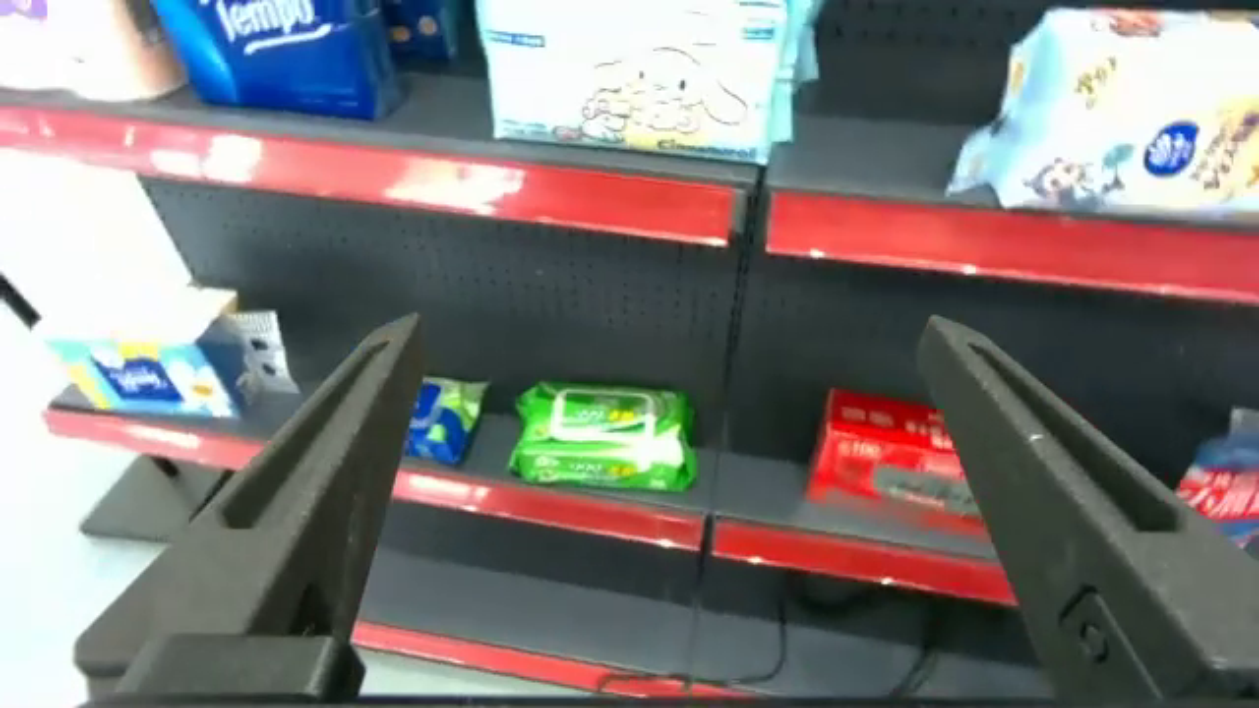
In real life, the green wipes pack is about 184 mm long.
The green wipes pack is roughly 113 mm across.
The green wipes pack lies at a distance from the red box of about 307 mm.
